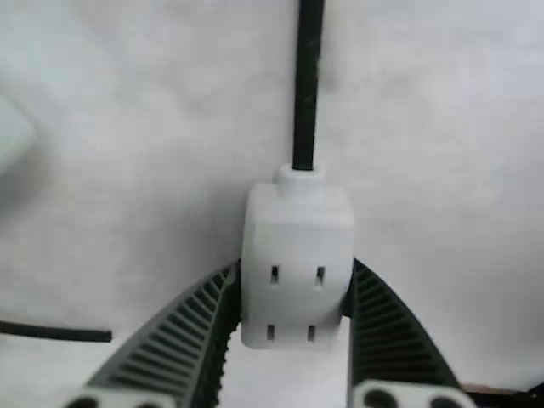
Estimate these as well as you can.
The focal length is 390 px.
Between point column 99, row 124 and point column 412, row 181, the one more in the foreground is point column 99, row 124.
Between point column 201, row 345 and point column 441, row 237, the one more in the foreground is point column 201, row 345.
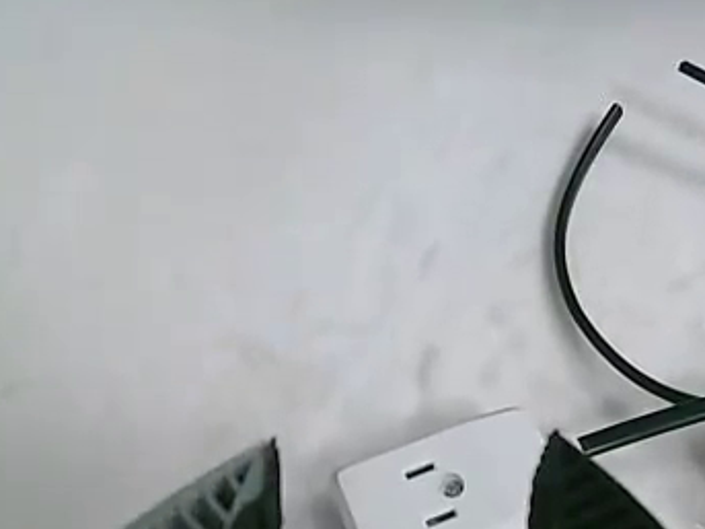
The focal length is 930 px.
Between the face-up outlet socket at column 436, row 503 and point column 109, row 340, the one more in the foreground is the face-up outlet socket at column 436, row 503.
Between point column 307, row 54 and point column 317, row 369, the one more in the foreground is point column 317, row 369.
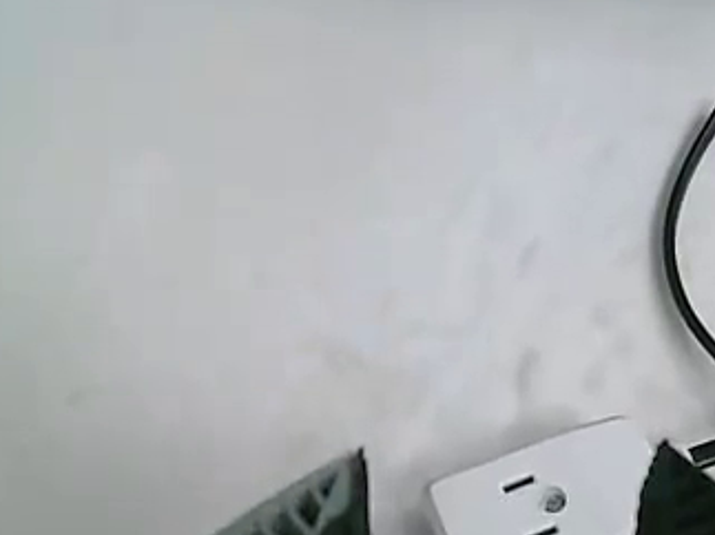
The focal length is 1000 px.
Between point column 350, row 345 and the white square socket at column 541, row 527, the one more in the foreground is the white square socket at column 541, row 527.
Between point column 463, row 118 and point column 678, row 317, the one more in the foreground is point column 678, row 317.
